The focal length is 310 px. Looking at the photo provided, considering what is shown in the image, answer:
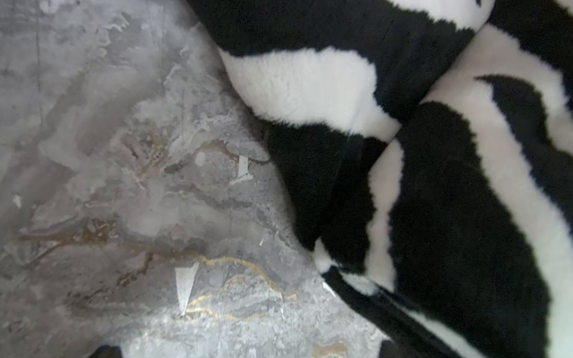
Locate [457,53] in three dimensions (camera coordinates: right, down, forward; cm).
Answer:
(8.2, -5.7, 15.9)

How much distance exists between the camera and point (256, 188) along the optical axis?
0.131 m

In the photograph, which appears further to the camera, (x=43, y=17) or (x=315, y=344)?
(x=315, y=344)

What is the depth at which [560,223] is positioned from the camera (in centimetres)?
9.4

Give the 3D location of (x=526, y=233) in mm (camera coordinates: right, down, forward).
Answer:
(66, 14, 94)

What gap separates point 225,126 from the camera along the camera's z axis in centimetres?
12.0

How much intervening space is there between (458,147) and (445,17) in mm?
66

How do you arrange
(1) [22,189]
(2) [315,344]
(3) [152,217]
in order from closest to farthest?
(1) [22,189]
(3) [152,217]
(2) [315,344]

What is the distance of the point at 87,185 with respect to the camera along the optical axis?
0.090 metres

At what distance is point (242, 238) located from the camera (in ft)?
0.421

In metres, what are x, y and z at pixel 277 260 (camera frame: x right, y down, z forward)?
(-0.005, 0.035, 0.141)

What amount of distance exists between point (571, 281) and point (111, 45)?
0.145 m

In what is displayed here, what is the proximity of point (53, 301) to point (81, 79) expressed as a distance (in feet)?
0.212

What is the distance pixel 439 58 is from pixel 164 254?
0.472 ft

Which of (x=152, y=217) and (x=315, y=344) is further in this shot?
(x=315, y=344)

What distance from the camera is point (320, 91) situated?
109 mm

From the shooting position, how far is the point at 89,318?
3.67 inches

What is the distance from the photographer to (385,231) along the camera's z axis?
0.349ft

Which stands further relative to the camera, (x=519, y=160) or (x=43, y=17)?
(x=519, y=160)

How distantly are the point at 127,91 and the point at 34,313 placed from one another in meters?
0.070

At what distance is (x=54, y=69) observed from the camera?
8.3 centimetres

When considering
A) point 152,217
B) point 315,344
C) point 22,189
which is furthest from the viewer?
point 315,344

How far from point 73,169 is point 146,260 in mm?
38
